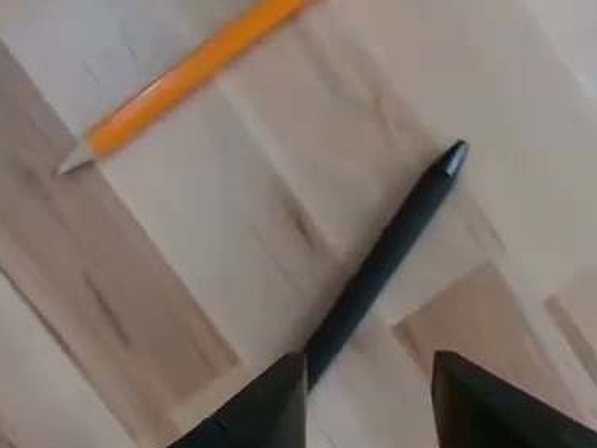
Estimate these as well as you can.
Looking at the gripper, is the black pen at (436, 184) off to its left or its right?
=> For alignment with the black pen at (436, 184), the direction of travel is right.
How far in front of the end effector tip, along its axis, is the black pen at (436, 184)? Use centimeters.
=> Projected onto the approach axis, the distance from the fingertips to the black pen at (436, 184) comes to 6.1 cm.
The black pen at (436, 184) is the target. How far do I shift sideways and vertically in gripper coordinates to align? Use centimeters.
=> To center the black pen at (436, 184) on the tool axis, the gripper moves 2.3 cm right and 2.9 cm up.
